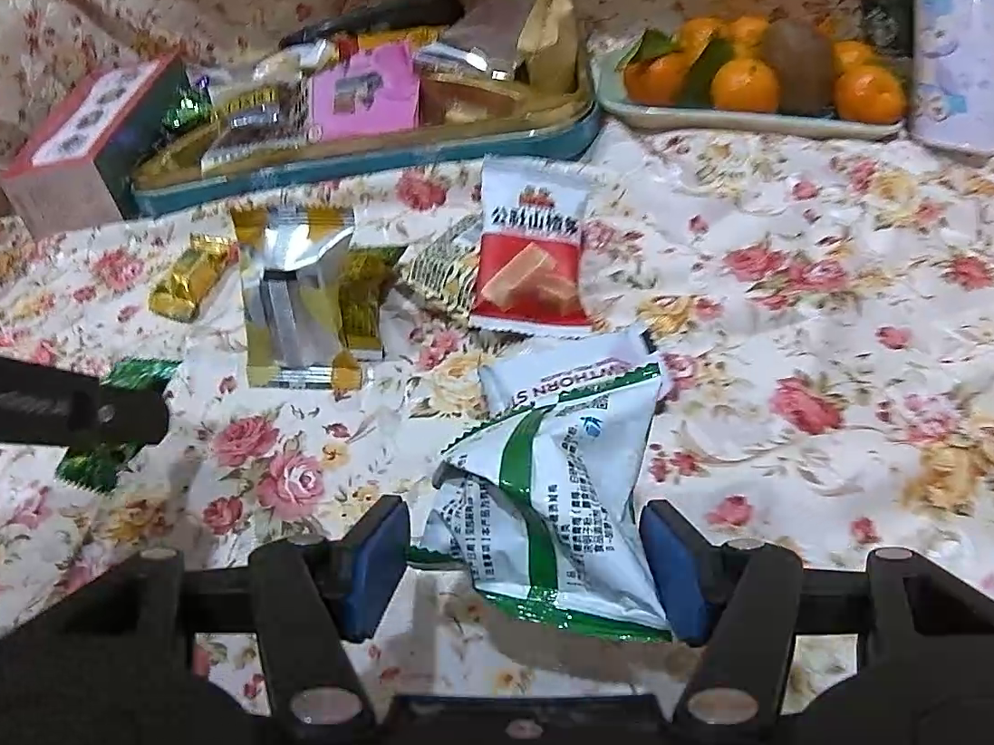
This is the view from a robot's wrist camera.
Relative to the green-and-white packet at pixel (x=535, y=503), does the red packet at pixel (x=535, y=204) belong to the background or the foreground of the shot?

The background.

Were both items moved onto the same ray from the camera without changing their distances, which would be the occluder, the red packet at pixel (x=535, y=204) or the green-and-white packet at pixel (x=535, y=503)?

The green-and-white packet.

